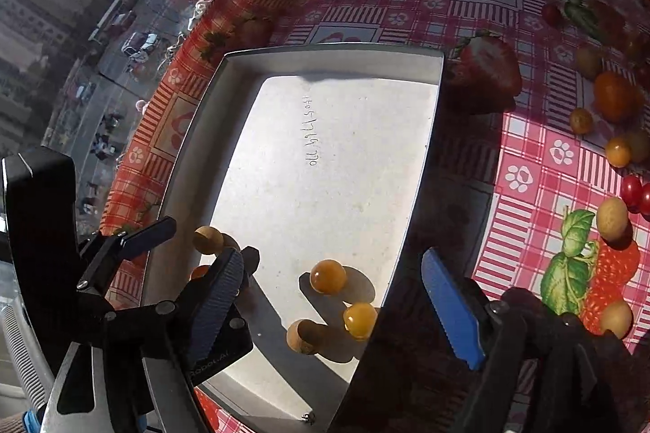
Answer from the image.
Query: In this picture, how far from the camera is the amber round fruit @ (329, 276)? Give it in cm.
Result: 16.2 cm from the camera.
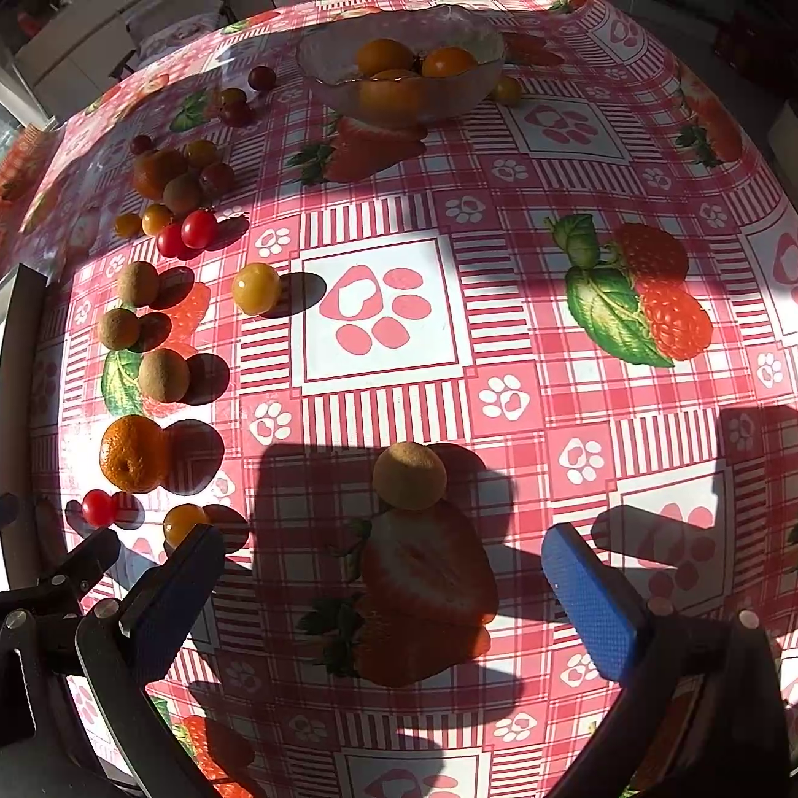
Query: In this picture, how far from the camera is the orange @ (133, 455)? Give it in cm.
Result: 13.8 cm from the camera.
